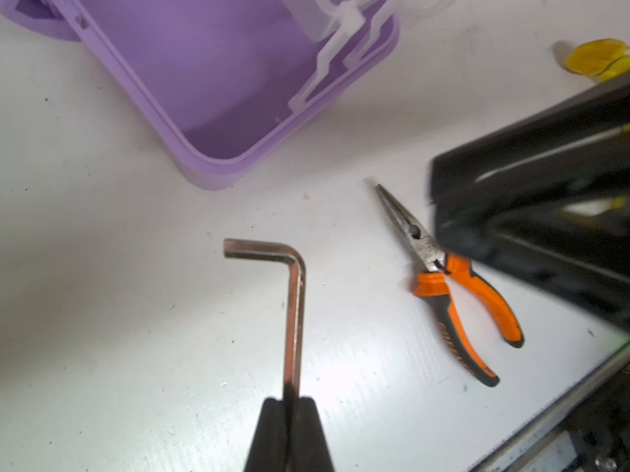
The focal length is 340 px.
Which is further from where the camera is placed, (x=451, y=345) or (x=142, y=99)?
(x=451, y=345)

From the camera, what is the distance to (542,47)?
1.159ft

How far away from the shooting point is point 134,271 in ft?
0.672

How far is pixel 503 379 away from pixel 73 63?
38.0 centimetres

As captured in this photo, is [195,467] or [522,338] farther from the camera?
[522,338]

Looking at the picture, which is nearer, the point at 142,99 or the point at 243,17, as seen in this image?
the point at 142,99

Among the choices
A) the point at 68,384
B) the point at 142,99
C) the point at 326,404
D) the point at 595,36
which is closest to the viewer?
the point at 142,99

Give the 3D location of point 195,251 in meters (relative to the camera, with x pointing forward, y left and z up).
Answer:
(0.219, 0.079, -0.009)

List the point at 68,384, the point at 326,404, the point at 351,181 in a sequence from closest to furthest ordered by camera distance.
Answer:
the point at 68,384 < the point at 326,404 < the point at 351,181

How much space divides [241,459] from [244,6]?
29.2 centimetres

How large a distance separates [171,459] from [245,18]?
28.1cm

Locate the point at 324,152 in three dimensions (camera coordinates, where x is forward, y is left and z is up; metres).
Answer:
(0.259, -0.006, 0.060)

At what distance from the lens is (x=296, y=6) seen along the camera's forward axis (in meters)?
0.159

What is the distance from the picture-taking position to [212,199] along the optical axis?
0.226 m

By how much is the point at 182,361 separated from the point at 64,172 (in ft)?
0.430

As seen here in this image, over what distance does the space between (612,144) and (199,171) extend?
14.3cm

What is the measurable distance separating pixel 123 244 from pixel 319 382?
0.154 meters

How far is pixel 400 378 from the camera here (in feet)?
0.851

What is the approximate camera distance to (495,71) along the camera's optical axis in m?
0.327

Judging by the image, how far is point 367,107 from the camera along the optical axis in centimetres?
27.6

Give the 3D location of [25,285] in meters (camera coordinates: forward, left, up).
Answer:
(0.184, 0.166, -0.026)

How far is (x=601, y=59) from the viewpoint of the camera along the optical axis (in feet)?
1.122

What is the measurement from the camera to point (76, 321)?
7.53 inches
